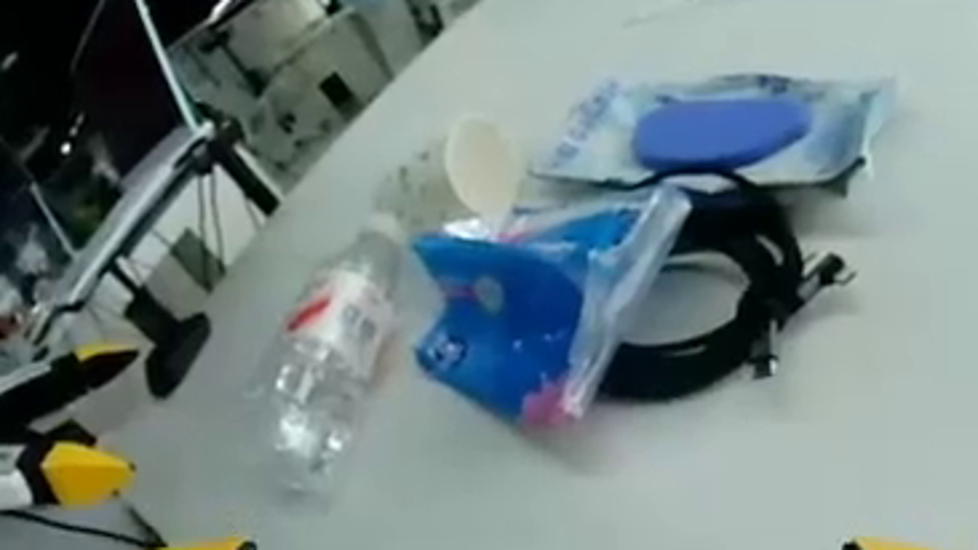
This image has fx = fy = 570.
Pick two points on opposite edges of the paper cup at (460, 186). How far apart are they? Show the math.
True span: about 9.2 cm
Endpoints: (406, 229), (515, 143)
Apparent span = sqrt((515 - 406)^2 + (229 - 143)^2) = 139 px
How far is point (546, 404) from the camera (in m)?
0.21
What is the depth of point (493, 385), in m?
0.25
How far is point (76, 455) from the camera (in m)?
0.20
